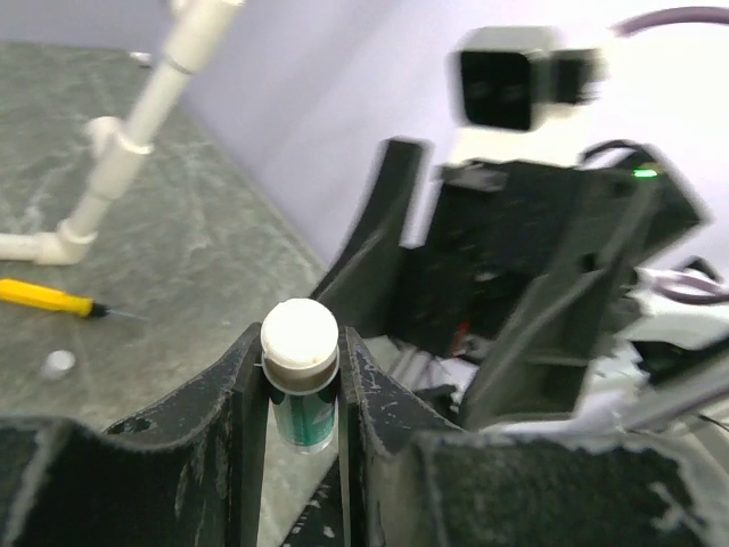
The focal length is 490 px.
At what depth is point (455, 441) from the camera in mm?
36

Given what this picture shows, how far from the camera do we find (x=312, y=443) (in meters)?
0.139

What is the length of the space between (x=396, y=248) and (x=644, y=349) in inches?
15.49

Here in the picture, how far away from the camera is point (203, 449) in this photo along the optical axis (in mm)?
66

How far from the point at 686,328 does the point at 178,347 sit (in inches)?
19.51

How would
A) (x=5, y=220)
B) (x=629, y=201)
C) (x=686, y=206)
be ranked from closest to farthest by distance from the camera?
(x=629, y=201) → (x=686, y=206) → (x=5, y=220)

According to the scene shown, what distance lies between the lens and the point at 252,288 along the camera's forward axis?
676 millimetres

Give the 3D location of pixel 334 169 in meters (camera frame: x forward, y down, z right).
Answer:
(0.831, -0.176, -0.053)

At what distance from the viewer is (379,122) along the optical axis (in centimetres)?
77.8

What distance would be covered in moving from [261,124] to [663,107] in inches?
23.70

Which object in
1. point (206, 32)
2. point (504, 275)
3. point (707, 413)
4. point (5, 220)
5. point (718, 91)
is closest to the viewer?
point (504, 275)

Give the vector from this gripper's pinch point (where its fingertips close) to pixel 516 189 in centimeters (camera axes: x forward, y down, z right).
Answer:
(8.2, -5.7, 8.7)

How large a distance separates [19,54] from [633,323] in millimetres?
791

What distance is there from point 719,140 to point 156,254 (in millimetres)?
737

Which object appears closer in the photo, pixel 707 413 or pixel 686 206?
pixel 686 206

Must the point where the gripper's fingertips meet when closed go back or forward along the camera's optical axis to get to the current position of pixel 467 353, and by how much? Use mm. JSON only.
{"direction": "forward", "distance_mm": 95}

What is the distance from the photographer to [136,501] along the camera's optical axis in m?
0.049

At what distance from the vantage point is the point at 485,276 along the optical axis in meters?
0.237

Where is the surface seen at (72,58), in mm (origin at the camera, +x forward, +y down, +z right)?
(705, -324, -441)

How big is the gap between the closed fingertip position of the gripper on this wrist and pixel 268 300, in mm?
549

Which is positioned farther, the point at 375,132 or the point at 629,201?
the point at 375,132

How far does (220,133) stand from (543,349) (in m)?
0.822

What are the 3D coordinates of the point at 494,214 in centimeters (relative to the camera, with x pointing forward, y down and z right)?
(23.4, -2.7, 6.0)

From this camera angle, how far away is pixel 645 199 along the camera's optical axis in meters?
0.198

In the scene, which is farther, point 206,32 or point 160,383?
point 160,383

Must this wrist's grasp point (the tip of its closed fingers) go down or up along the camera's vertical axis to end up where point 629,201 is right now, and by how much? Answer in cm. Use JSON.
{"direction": "up", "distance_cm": 4.6}

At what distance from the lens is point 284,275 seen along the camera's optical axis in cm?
74.3
